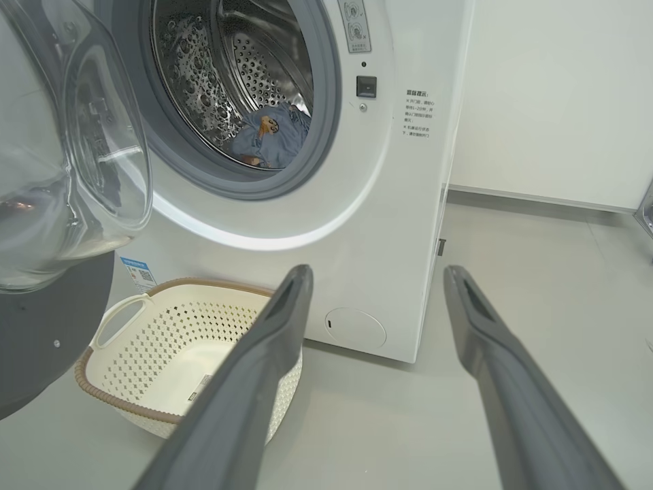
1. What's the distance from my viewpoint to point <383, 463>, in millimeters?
457
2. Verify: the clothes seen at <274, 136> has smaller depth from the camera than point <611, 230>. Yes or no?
yes
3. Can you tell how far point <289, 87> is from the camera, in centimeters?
66.5
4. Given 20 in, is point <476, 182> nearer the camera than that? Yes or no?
no
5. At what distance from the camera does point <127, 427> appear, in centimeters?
54.3
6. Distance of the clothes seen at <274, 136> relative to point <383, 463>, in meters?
0.563
